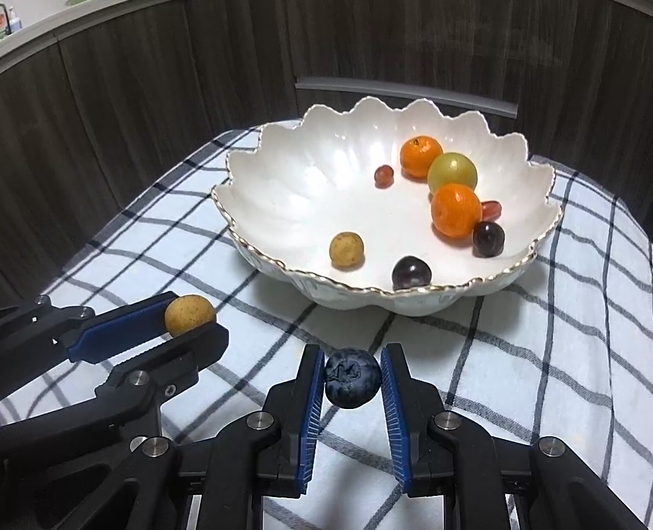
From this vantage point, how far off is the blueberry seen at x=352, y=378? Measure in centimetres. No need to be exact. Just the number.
11
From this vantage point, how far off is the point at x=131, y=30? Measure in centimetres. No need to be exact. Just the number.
70
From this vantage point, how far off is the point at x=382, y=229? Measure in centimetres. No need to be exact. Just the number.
31
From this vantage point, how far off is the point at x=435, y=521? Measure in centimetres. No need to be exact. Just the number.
14
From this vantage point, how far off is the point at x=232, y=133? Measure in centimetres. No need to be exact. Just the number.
49
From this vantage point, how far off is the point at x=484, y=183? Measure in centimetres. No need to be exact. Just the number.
31
